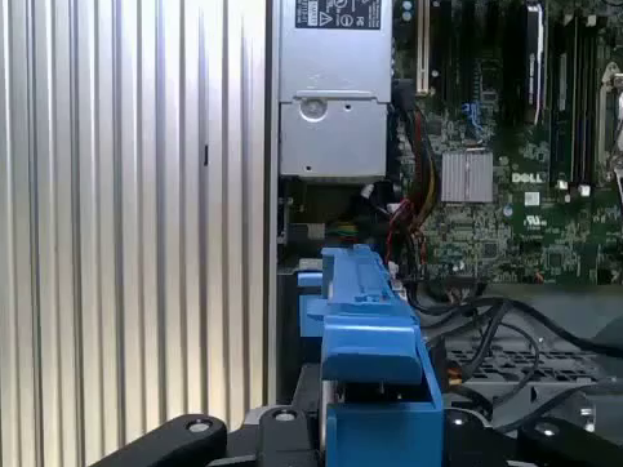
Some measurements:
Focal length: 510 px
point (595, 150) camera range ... 434 millimetres
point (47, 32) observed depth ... 463 millimetres
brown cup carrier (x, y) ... Not visible
